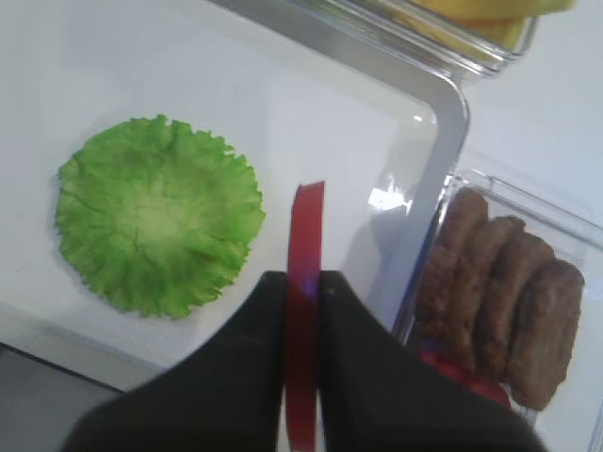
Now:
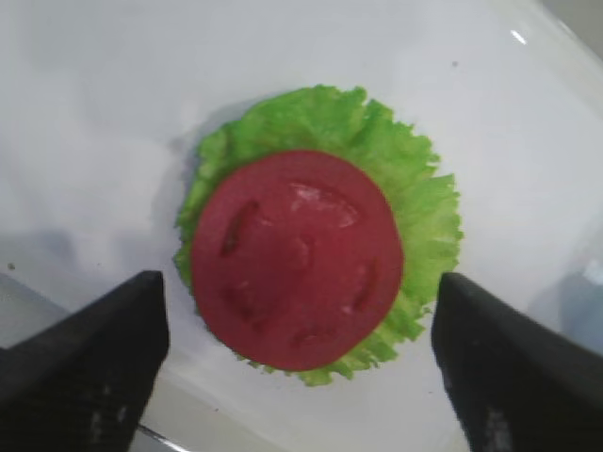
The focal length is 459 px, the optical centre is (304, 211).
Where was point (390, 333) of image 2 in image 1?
[225, 270]
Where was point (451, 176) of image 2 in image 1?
[243, 156]
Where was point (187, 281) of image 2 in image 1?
[71, 262]
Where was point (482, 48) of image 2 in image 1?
[256, 73]
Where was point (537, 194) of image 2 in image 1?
[326, 158]
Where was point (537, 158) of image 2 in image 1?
[318, 134]
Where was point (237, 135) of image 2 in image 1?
[84, 160]
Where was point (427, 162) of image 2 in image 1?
[224, 152]
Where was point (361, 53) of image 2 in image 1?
[171, 95]
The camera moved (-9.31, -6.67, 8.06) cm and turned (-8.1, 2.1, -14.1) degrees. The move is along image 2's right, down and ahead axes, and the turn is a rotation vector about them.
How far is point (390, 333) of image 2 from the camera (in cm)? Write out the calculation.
Same point in image 1: (225, 270)
Lens distortion: small
Corrected for the turn = (225, 270) rotated by (8.1, -2.1, 14.1) degrees = (204, 183)
Shift in x = 204 - 390 = -186 px
Pixels from centre = 204 - 304 = -100 px
Depth = (focal length * move right - pixels from centre * move ahead) / shift = (459 * (-9.31) - (-100) * 8.06) / (-186) = (-4273.29 - (-806)) / (-186) = -3467.29 / (-186) = 18.6 cm
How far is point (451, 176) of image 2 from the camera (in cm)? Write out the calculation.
Same point in image 1: (243, 156)
Lens distortion: small
Corrected for the turn = (243, 156) rotated by (8.1, -2.1, 14.1) degrees = (248, 73)
Shift in x = 248 - 451 = -203 px
Pixels from centre = 248 - 304 = -56 px
Depth = (focal length * move right - pixels from centre * move ahead) / shift = (459 * (-9.31) - (-56) * 8.06) / (-203) = (-4273.29 - (-451.36)) / (-203) = -3821.93 / (-203) = 18.8 cm
